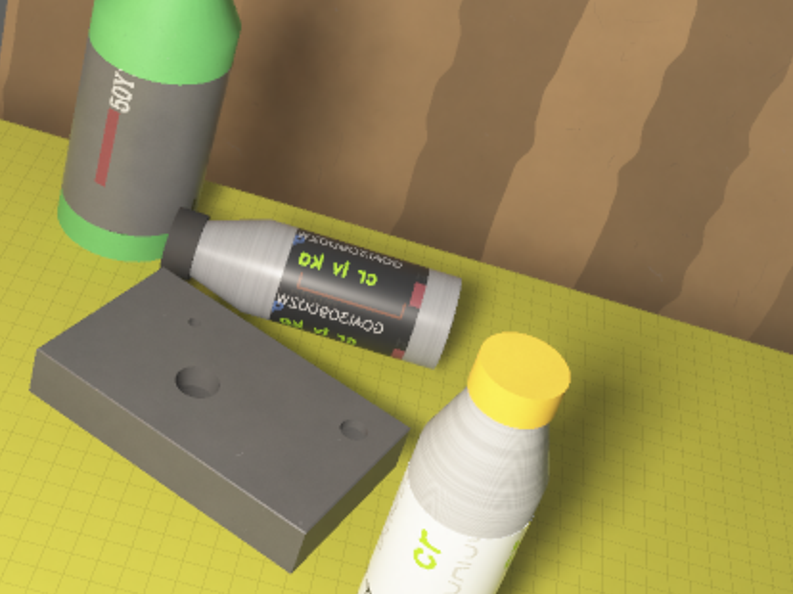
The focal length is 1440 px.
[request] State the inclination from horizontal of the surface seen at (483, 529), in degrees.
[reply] 90
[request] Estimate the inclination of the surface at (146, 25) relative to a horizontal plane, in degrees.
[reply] 61
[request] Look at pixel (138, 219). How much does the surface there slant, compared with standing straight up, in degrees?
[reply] 0
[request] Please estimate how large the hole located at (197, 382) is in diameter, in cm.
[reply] 1.8
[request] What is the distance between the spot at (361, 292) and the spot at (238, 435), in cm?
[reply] 9.5
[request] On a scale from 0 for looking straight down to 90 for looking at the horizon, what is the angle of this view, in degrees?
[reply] 52
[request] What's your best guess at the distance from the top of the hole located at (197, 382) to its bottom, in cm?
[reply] 1.0
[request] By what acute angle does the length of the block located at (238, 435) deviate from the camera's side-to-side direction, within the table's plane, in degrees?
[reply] 32
